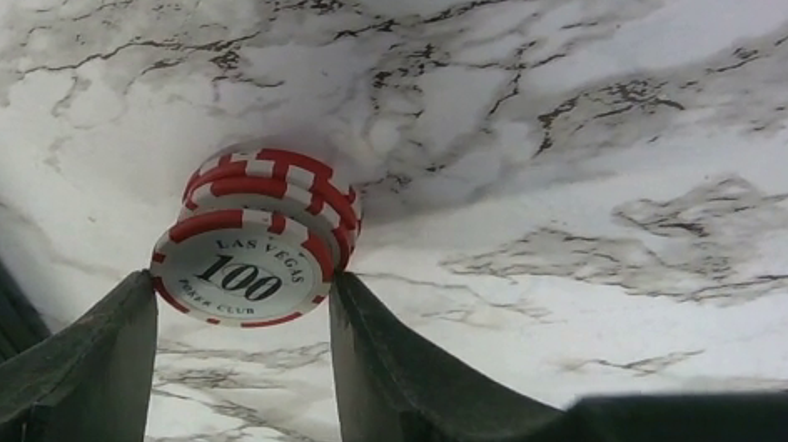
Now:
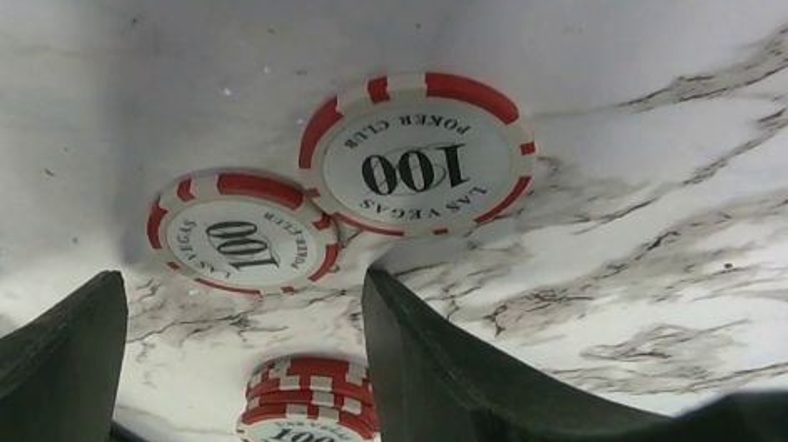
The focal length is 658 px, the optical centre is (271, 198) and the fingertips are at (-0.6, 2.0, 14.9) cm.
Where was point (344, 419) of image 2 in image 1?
[312, 241]
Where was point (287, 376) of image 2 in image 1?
[258, 159]
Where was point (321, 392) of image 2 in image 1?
[298, 186]
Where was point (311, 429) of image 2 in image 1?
[261, 258]
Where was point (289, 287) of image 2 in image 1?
out of view
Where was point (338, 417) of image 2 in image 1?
[305, 236]
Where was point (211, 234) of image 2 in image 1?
out of view
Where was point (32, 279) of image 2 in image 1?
out of view
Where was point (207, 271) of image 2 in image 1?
out of view
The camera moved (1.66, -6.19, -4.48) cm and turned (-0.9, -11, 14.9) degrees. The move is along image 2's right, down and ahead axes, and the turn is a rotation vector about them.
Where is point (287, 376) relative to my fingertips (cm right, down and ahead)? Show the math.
In image 1: (258, 159)
Lens distortion: small
Without the rotation = (258, 159) rotated by (0.9, 11, -14.9) degrees = (373, 136)
Shift in y = 136 - 376 = -240 px
Pixels from centre = 136 - 198 = -62 px
Depth = (focal length * move down - pixels from centre * move ahead) / shift = (658 * (-6.19) - (-62) * (-4.48)) / (-240) = (-4073.02 - 277.76) / (-240) = -4350.78 / (-240) = 18.1 cm
Right of the camera = (x - centre x) * depth / focal length = (287 - 271) * 18.1 / 658 = 0.4 cm
Down from the camera = (y - centre y) * depth / focal length = (376 - 198) * 18.1 / 658 = 4.9 cm
Offset = (right, down, depth) - fingertips = (0.4, 4.9, 18.1) - (-0.6, 2.0, 14.9) = (1.0, 2.9, 3.2) cm
If I closed now, would that point be between the fingertips? no
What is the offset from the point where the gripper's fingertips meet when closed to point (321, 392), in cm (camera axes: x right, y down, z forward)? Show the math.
In image 1: (298, 186)
Lens distortion: small
Without the rotation = (298, 186) rotated by (0.9, 11, -14.9) degrees = (420, 152)
Shift in y = 152 - 392 = -240 px
Pixels from centre = 152 - 198 = -46 px
Depth = (focal length * move down - pixels from centre * move ahead) / shift = (658 * (-6.19) - (-46) * (-4.48)) / (-240) = (-4073.02 - 206.08) / (-240) = -4279.1 / (-240) = 17.8 cm
Right of the camera = (x - centre x) * depth / focal length = (321 - 271) * 17.8 / 658 = 1.4 cm
Down from the camera = (y - centre y) * depth / focal length = (392 - 198) * 17.8 / 658 = 5.2 cm
Offset = (right, down, depth) - fingertips = (1.4, 5.2, 17.8) - (-0.6, 2.0, 14.9) = (2.0, 3.2, 2.9) cm
If I closed now, would that point be between the fingertips? no
